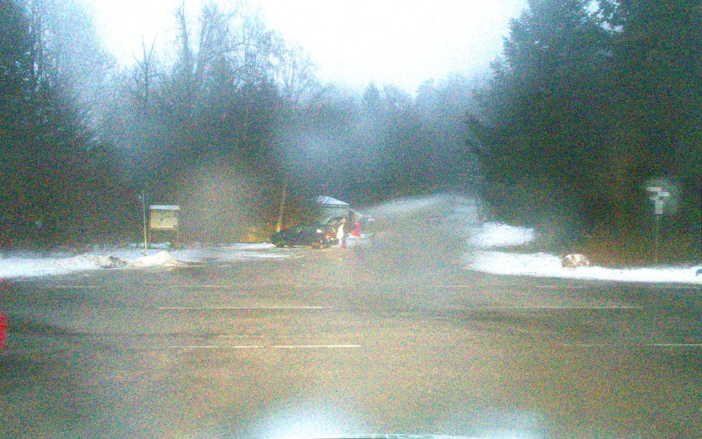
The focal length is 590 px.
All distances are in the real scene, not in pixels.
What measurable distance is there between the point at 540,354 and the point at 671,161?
95.1ft

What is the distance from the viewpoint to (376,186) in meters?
68.2

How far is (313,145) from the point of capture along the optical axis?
41.6 metres

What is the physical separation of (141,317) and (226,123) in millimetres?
25299

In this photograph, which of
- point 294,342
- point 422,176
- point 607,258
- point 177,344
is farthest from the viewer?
point 422,176

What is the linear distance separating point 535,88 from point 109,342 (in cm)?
3288

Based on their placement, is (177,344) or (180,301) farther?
(180,301)

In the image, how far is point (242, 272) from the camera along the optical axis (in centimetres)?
1868

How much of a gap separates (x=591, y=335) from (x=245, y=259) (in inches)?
744

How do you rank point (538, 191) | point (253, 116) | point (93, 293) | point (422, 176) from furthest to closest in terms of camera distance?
point (422, 176) > point (538, 191) > point (253, 116) > point (93, 293)

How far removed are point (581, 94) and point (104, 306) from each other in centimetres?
3073

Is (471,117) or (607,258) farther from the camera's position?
(471,117)

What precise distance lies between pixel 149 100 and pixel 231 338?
2822cm

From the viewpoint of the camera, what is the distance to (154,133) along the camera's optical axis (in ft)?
100

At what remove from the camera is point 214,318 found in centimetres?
952

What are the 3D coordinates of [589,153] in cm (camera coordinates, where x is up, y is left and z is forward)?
(335, -1316, 3331)

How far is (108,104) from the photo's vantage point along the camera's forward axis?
83.1 feet

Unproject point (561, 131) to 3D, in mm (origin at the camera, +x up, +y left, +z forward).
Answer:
(4406, -11253, 32448)

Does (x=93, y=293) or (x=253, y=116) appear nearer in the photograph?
(x=93, y=293)

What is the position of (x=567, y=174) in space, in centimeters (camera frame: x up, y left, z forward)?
(232, -1253, 3503)

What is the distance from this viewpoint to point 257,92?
120ft

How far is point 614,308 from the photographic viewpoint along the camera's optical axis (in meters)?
10.8

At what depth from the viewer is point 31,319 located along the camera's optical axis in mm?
5666
